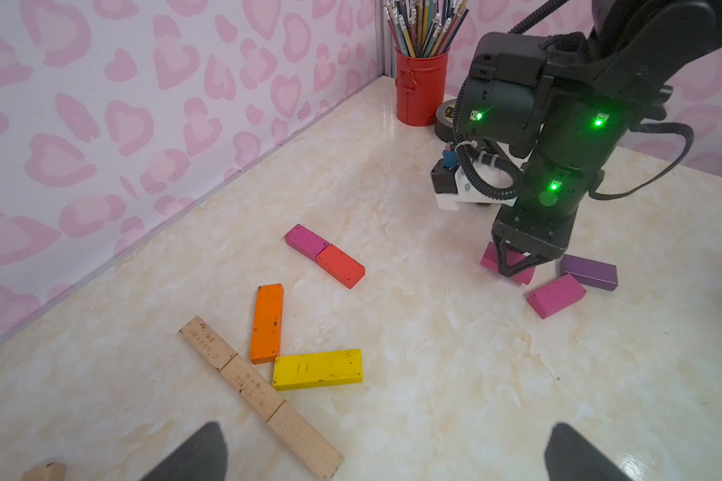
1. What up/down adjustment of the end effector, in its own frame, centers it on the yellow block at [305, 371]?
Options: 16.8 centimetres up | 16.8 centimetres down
16.8 centimetres down
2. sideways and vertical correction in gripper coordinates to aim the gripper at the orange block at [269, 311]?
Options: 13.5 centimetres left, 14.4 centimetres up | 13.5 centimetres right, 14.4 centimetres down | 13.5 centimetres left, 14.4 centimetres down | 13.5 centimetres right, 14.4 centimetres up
13.5 centimetres left, 14.4 centimetres down
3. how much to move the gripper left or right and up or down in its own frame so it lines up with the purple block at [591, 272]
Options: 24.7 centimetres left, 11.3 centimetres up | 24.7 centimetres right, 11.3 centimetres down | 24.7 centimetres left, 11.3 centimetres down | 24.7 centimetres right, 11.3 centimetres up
24.7 centimetres right, 11.3 centimetres down
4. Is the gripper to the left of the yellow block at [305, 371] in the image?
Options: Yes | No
No
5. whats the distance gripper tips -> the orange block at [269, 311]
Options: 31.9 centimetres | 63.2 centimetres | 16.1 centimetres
31.9 centimetres
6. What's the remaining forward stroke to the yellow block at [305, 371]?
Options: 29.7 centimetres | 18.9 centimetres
18.9 centimetres
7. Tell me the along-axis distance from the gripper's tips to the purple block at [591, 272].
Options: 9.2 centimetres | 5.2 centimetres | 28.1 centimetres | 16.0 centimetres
28.1 centimetres
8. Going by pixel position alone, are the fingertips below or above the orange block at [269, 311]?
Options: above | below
below
